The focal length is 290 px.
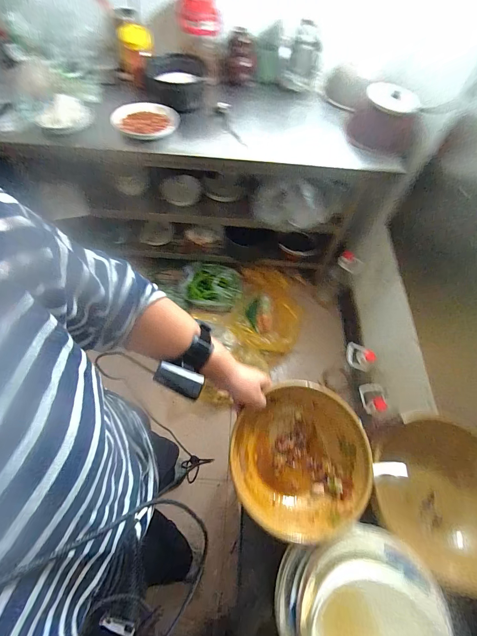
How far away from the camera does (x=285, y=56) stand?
3.755 ft

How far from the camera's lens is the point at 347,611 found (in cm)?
37.8

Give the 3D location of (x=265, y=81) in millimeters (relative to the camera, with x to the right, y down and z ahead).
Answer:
(115, -1014, 1240)

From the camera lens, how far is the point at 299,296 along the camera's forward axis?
172.4 centimetres

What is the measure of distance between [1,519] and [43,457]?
37 millimetres

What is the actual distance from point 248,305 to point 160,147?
33.75 inches

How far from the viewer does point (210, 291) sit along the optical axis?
1.59 meters

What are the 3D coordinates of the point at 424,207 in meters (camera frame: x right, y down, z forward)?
(0.775, -0.460, 1.204)

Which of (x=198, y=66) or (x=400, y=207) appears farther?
(x=400, y=207)

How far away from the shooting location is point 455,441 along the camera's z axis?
1.801ft

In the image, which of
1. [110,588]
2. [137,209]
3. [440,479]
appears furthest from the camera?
[137,209]

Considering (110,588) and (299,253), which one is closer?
(110,588)

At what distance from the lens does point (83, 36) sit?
1052 mm

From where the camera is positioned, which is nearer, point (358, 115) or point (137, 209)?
point (358, 115)

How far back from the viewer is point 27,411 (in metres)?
0.20

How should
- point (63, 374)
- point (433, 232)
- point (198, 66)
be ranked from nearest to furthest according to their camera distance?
1. point (63, 374)
2. point (198, 66)
3. point (433, 232)

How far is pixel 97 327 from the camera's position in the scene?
33.6 centimetres

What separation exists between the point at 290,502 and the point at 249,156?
1.12 meters

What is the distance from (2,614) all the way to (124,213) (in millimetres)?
1406

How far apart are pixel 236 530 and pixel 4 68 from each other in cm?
194.3

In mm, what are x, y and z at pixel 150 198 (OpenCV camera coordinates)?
(-402, -542, 1313)

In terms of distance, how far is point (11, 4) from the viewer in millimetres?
988

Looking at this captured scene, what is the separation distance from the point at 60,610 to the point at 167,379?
9.16 inches
